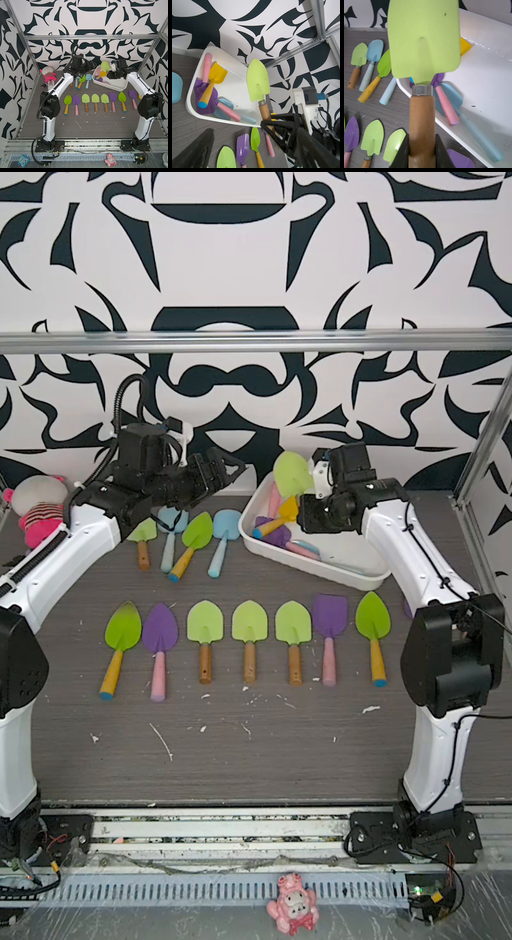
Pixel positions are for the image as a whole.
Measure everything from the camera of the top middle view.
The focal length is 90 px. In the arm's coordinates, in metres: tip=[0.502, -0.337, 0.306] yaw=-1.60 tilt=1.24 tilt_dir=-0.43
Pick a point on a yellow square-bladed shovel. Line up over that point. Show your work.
Yellow square-bladed shovel: pixel (216, 75)
Where the gripper would land: (173, 142)
Offset right in the picture ≈ 0.050 m
Offset up in the picture ≈ 0.219 m
Picture right, in the arm's axes = (cos(yaw), sin(yaw)) = (cos(-1.60), sin(-1.60)) = (-0.029, -1.000)
Picture up, in the arm's axes = (-sin(yaw), cos(yaw)) = (1.000, -0.029)
Move = offset right × picture right + offset up × picture up = 0.050 × (-0.029, -1.000) + 0.219 × (1.000, -0.029) = (0.218, -0.056) m
New position = tip + move = (0.502, -0.337) + (0.218, -0.056) = (0.720, -0.393) m
Length of the move = √(0.218² + (-0.056)²) = 0.225 m
Already lined up (within 0.02 m)? 0.225 ≥ 0.02, so no
